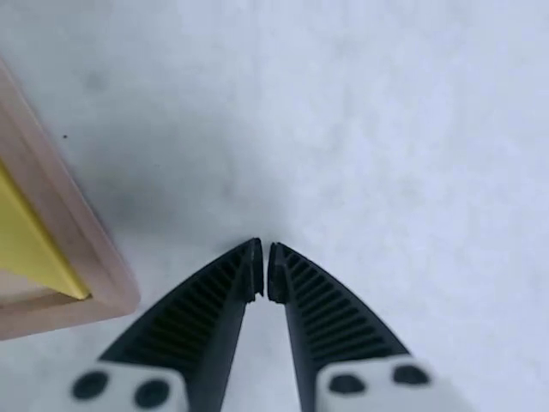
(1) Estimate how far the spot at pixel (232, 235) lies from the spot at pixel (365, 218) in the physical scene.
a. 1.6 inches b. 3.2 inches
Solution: a
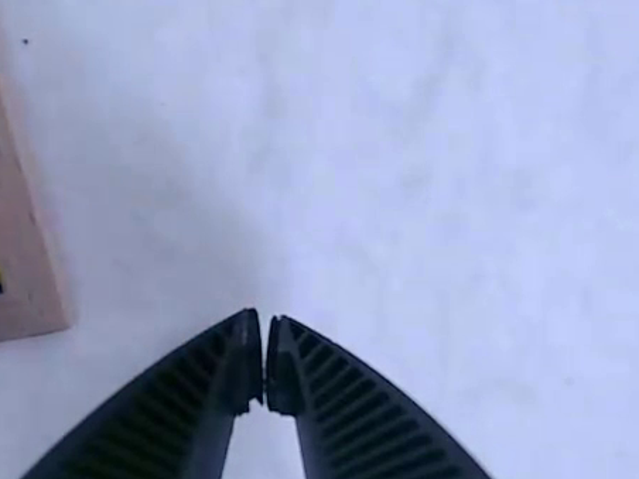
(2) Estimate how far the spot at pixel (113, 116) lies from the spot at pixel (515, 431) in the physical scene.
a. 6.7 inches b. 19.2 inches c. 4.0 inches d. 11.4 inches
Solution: c
